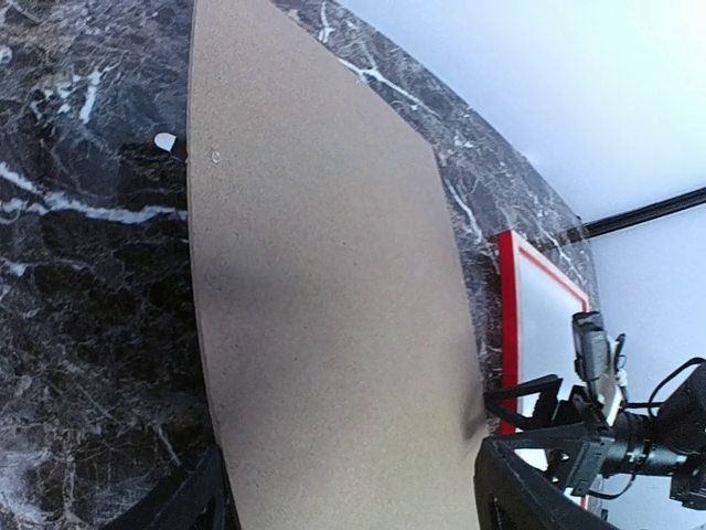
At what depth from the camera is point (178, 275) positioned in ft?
0.62

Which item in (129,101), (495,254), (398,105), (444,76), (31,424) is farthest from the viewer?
(444,76)

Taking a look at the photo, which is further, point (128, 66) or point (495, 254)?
point (495, 254)

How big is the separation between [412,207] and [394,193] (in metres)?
0.03

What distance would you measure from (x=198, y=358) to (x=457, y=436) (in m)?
0.20

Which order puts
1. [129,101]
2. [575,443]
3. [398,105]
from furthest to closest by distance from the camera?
[398,105]
[575,443]
[129,101]

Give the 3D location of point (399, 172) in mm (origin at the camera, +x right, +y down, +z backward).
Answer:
(42, -70, -276)

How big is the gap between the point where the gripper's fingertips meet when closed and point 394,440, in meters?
0.10

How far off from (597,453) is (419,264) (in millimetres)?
201

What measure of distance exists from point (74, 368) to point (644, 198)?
1.04m

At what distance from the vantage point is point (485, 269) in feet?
1.30

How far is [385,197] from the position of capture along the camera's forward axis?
0.800 feet

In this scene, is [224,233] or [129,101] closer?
[224,233]

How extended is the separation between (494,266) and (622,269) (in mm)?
656

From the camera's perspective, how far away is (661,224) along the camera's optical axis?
722mm

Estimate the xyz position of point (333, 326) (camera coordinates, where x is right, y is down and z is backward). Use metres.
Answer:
(-0.004, 0.026, -0.164)

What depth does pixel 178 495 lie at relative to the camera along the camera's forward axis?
6.5cm

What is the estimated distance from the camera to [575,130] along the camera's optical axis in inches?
21.28

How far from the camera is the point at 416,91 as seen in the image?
399mm

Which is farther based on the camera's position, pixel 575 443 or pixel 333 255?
pixel 575 443

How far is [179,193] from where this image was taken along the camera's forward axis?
0.20 meters

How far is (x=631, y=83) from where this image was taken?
41.4 centimetres

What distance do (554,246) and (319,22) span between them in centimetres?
51.3

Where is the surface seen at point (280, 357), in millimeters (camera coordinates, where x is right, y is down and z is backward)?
(-23, 33, -133)

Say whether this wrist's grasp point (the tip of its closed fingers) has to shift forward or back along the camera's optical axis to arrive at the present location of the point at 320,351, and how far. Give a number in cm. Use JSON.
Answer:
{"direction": "forward", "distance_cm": 6.0}

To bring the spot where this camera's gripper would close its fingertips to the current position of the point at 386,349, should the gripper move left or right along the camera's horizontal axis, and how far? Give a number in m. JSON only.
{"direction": "right", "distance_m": 0.020}

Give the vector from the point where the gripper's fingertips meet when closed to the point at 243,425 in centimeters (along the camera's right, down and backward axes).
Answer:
(-3.4, -0.4, -1.7)
